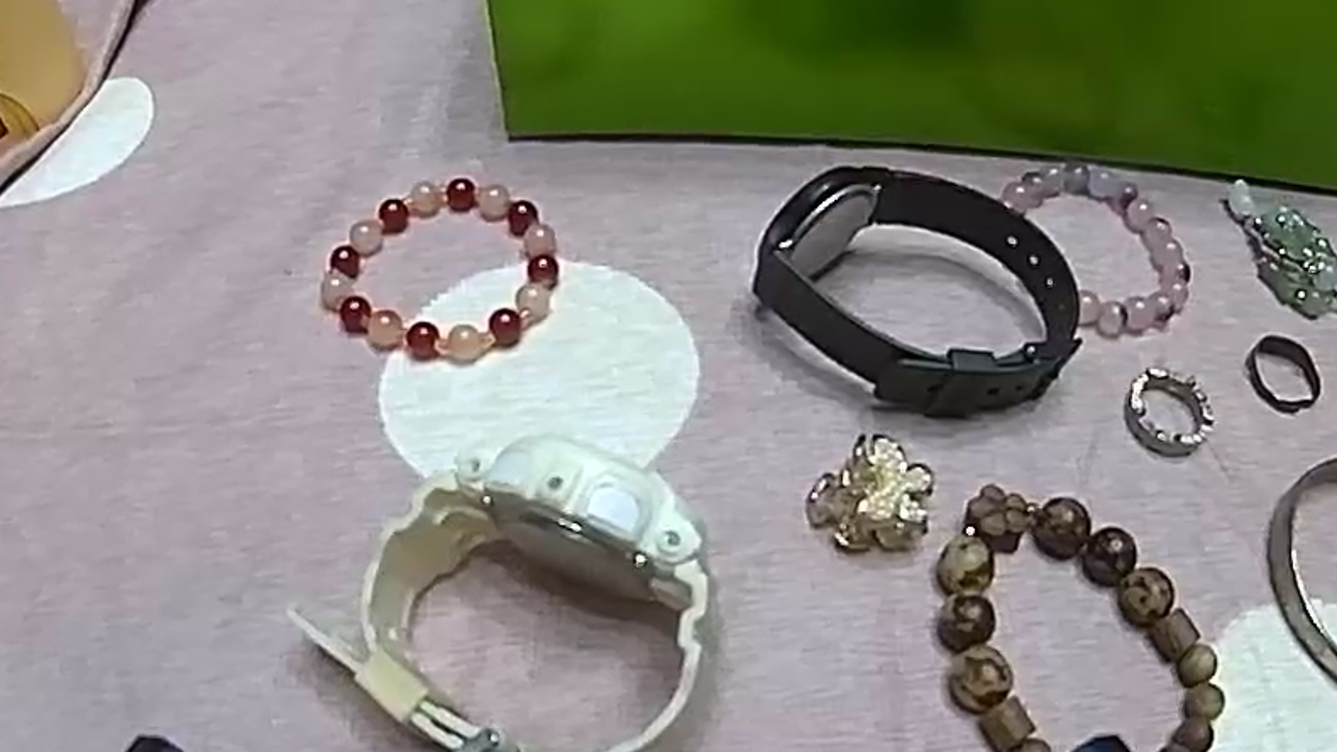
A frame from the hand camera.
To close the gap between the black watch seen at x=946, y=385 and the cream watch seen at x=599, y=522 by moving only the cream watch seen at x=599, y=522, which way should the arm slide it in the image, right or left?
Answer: right
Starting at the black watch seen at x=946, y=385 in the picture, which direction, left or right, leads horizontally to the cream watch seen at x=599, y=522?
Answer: left
